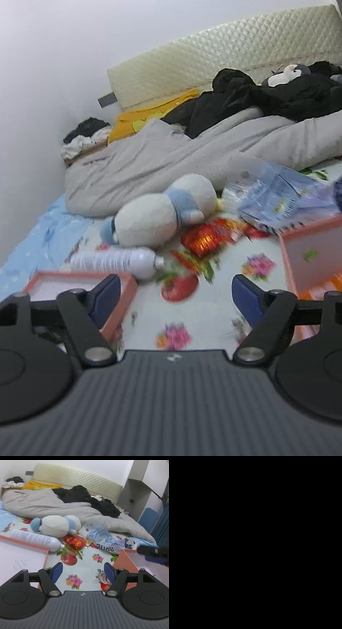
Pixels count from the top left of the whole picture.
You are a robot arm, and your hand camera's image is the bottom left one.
I need to know which of the surface at (70, 599) and the crumpled light-blue snack bag at (104, 539) is farther from the camera. Tell me briefly.
The crumpled light-blue snack bag at (104, 539) is the more distant one.
I'd like the distance from the camera to the surface at (125, 489). Tell me briefly.
69.3 in.
depth of the pink box at (126, 562)
Tell me briefly.
It's about 13.0 in away.
I need to know: is the surface at (70, 616) over 0.7 in from the camera? Answer yes or no.
Yes
depth of the surface at (34, 563)
Tell me briefly.
Roughly 12.2 in.
I want to know how far the white bottle at (35, 538) is from the camera. Tell me briefly.
About 13.6 in.
Determine whether the surface at (120, 471) or the surface at (45, 573) is closer to the camera. Tell me briefly.
The surface at (45, 573) sits closer.
Along the viewing direction, how far away is the surface at (69, 481)? Tell me briefly.
Roughly 59.9 in.
